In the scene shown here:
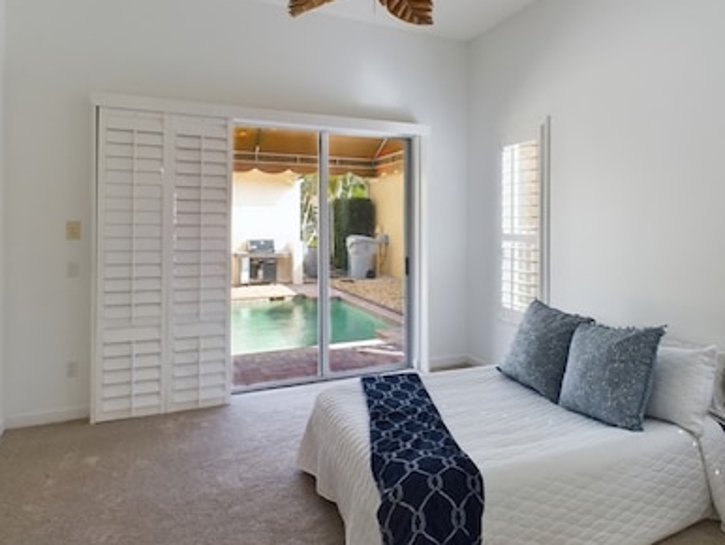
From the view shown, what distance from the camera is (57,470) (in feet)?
10.5

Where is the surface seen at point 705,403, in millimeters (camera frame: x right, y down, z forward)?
(1613, 600, 2358)

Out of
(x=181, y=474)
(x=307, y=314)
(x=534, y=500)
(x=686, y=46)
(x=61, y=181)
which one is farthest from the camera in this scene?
(x=307, y=314)

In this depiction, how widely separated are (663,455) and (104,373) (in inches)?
136

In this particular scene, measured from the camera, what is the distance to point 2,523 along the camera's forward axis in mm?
2717

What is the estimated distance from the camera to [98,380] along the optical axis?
3822mm

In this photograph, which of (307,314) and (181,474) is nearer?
(181,474)

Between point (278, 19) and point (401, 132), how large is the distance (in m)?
1.39

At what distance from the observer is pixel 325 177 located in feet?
14.7

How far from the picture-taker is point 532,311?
126 inches

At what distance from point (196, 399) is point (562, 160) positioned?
10.6 feet

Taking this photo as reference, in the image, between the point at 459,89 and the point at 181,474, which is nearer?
the point at 181,474

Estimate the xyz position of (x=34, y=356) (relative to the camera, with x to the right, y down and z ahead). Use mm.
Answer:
(-2178, 518, 3800)

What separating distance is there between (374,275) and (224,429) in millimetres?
1814

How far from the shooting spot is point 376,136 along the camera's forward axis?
4569 millimetres

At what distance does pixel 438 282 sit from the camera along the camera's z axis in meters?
4.87

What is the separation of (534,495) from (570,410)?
2.32ft

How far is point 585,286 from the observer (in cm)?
347

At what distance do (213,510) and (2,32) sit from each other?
3248mm

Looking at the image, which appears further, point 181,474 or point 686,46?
point 181,474

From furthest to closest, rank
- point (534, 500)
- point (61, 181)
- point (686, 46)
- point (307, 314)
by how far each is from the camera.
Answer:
1. point (307, 314)
2. point (61, 181)
3. point (686, 46)
4. point (534, 500)

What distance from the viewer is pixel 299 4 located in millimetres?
2247

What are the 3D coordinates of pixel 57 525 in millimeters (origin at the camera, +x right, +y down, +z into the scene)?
(-1372, 1120, 2684)
